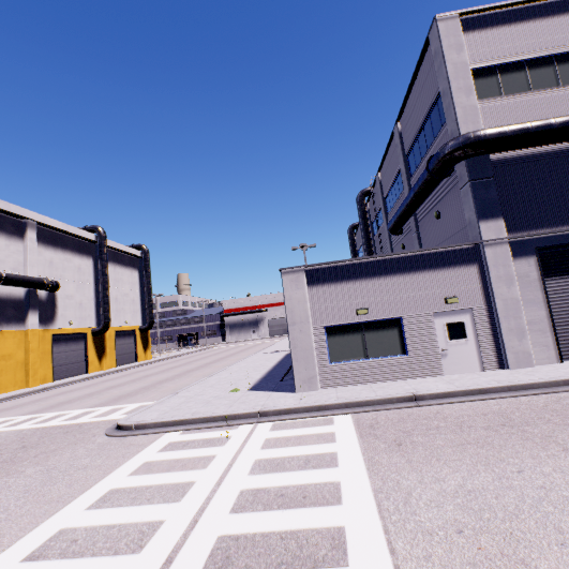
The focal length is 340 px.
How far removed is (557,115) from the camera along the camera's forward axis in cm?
1360

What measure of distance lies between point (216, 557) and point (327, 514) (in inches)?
67.0

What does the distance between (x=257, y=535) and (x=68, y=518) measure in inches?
149

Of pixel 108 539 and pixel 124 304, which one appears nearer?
pixel 108 539

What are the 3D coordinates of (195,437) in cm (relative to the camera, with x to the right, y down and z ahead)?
(-260, 449, 1027)

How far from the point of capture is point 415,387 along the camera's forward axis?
11.9 meters

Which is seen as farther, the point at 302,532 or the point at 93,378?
the point at 93,378

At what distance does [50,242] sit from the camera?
34626mm

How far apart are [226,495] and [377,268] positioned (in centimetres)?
993

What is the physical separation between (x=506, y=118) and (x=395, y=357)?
10.8m

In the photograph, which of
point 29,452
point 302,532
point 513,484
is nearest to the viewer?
point 302,532

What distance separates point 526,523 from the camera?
15.0 ft

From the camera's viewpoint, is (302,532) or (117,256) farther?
(117,256)

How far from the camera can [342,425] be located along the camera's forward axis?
9.58 metres

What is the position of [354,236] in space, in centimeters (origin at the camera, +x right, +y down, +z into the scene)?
(1023, -708, 4972)

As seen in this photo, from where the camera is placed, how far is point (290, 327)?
1378cm

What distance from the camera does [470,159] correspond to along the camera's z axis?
13618 mm

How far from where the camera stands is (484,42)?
46.7 ft

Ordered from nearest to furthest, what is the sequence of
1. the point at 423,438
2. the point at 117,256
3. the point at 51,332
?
the point at 423,438 → the point at 51,332 → the point at 117,256

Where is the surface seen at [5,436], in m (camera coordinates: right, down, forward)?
(-10.78, 5.88, 13.64)

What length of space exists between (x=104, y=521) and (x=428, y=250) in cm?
1277

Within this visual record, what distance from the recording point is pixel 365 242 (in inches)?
1408

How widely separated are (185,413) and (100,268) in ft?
108
